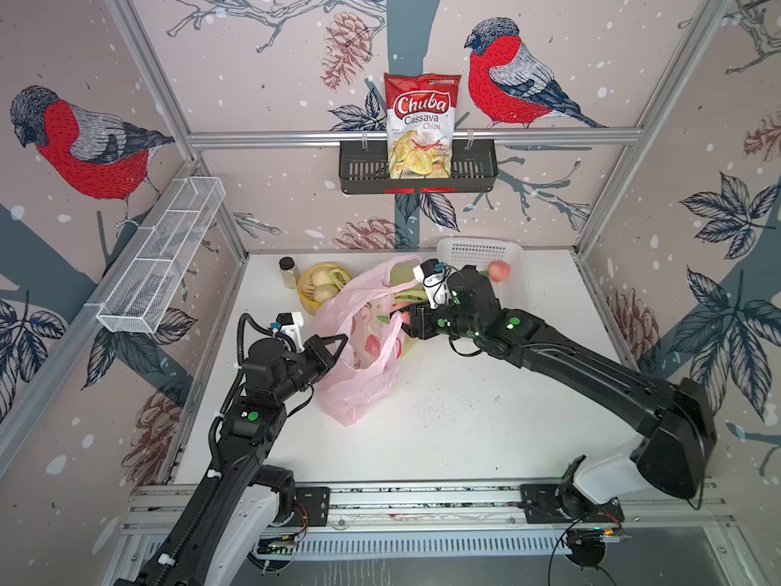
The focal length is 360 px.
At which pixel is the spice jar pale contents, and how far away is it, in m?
(289, 271), 1.072 m
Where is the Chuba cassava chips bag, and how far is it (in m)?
(420, 141), 0.870 m
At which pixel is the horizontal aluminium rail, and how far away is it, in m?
(551, 136), 0.967 m
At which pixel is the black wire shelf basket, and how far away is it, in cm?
(364, 166), 95.8 cm
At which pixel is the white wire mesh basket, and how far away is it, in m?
(160, 253), 0.800 m
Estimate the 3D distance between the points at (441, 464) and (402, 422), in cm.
13.0
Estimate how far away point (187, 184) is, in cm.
90.7
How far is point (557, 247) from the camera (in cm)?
127.2
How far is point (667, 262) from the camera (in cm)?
89.2
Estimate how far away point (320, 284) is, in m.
1.073
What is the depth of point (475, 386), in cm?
92.2
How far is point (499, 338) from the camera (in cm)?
55.1
